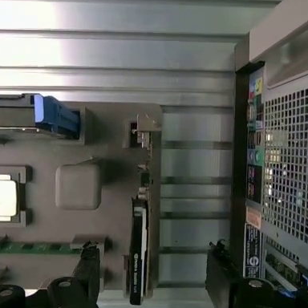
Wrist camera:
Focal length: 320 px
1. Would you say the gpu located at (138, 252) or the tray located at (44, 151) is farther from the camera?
tray
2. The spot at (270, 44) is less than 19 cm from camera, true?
No.
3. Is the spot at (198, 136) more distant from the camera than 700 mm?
No.
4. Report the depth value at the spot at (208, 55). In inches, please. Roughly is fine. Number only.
14
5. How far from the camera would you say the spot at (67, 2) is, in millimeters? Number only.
343
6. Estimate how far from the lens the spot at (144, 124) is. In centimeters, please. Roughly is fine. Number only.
23
